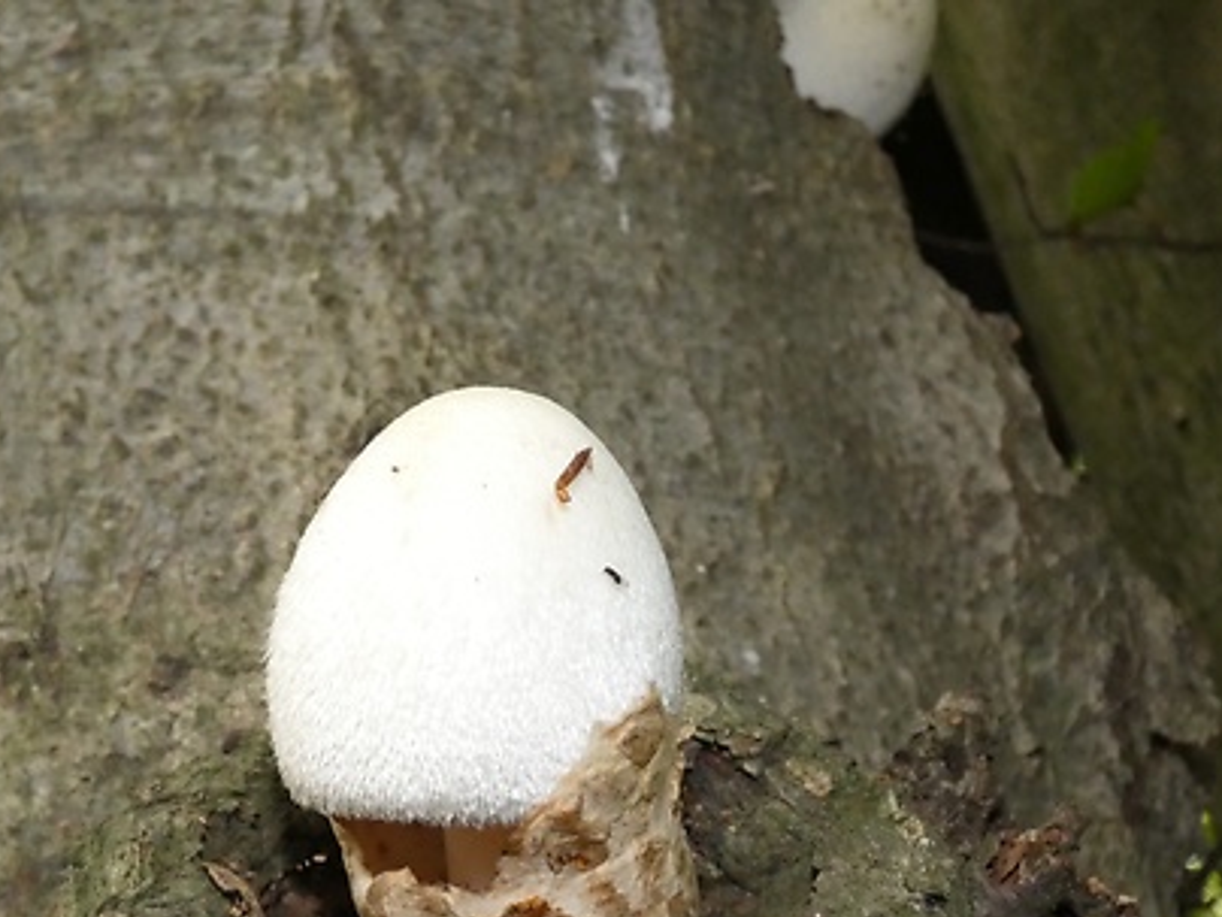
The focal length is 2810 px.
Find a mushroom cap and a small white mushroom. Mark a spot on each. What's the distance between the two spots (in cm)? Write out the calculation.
Mushroom cap: at (467, 615), depth ~ 34.6 cm
Small white mushroom: at (503, 746), depth ~ 34.9 cm
Offset in the image plane ~ 1.7 cm
Depth offset = 34.9 - 34.6 = 0.3 cm
Distance = sqrt(offset in the image plane**2 + depth offset**2) = sqrt(1.7**2 + 0.3**2) = 1.7 cm
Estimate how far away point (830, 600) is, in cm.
44.8
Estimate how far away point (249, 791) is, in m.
0.392
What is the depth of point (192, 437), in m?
0.437
